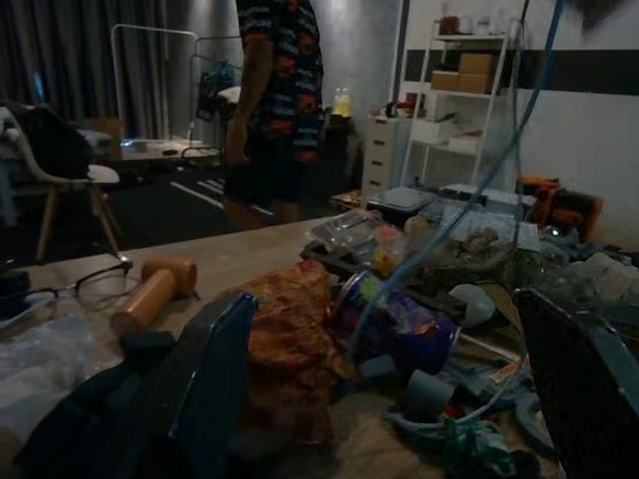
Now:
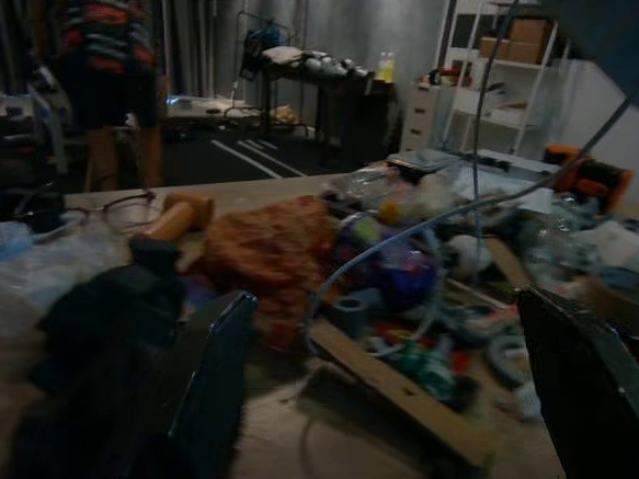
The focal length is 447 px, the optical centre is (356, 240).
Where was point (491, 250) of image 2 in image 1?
[493, 297]
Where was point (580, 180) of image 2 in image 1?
[555, 210]
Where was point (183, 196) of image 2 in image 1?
[163, 263]
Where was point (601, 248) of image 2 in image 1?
[595, 282]
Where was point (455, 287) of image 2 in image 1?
[464, 341]
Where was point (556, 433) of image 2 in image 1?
on the gripper
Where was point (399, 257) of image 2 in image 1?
[408, 317]
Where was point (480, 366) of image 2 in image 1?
[513, 433]
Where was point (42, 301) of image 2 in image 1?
[14, 421]
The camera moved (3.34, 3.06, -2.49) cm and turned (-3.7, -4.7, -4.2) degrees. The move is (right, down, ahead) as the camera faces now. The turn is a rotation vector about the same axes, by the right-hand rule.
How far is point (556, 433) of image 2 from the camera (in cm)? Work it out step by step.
Same point in image 1: it moves with the camera, so can't triangulate
Depth ≈ 8.6 cm
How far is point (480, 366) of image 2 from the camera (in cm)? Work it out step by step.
Same point in image 1: (513, 433)
Lens distortion: small
Without the rotation = (513, 433) rotated by (3.7, 4.7, 4.2) degrees = (537, 417)
Shift in x = 537 − 480 = 57 px
Pixels from centre = 537 − 356 = 181 px
Depth = (focal length × move right − pixels from centre × move ahead) / shift = (447 × 3.34 − 181 × (-2.49)) / 57 = (1492.98 − (-450.69)) / 57 = 1943.67 / 57 = 34.1 cm
